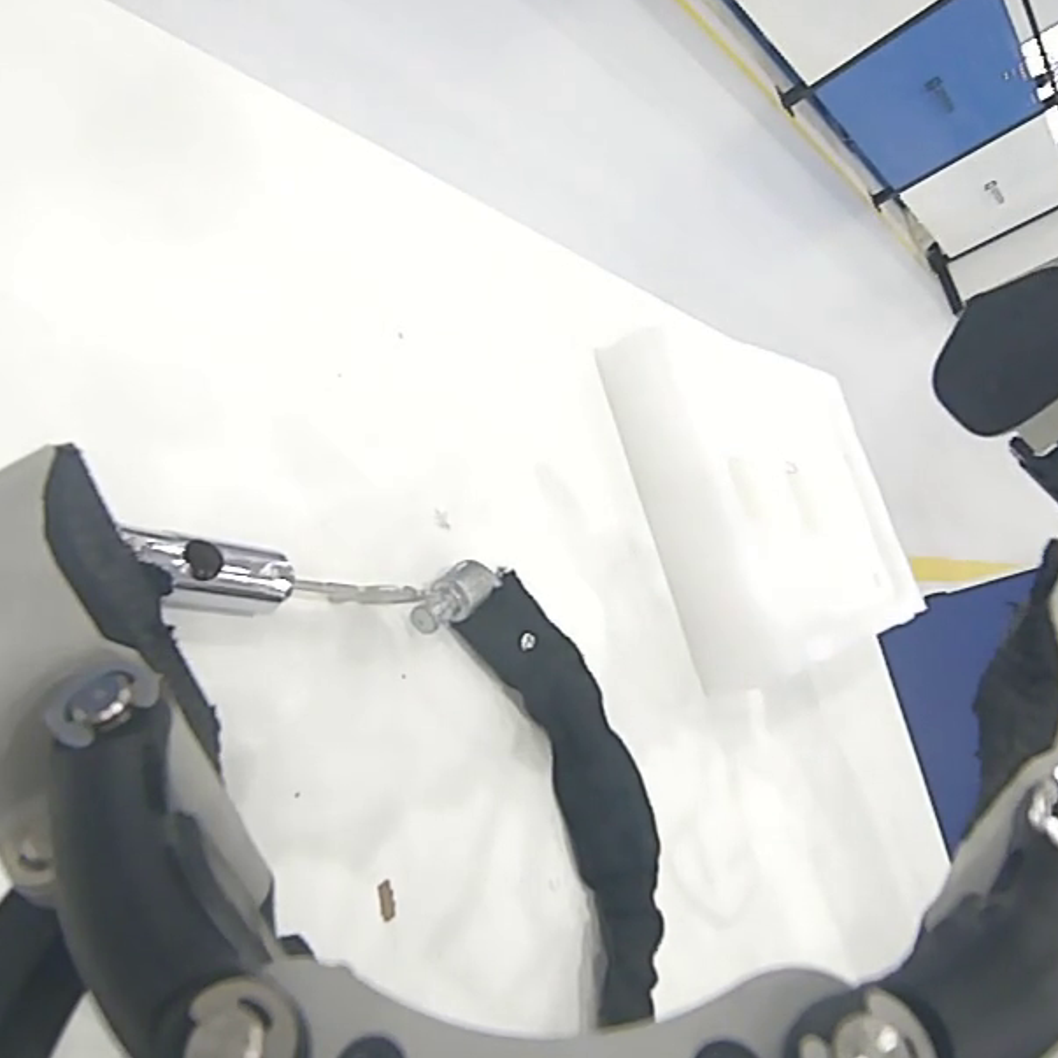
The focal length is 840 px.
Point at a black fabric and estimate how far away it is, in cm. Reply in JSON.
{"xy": [592, 767], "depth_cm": 31.6}
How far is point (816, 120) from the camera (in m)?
4.321
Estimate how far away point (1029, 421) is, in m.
0.269
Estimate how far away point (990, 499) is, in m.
4.257
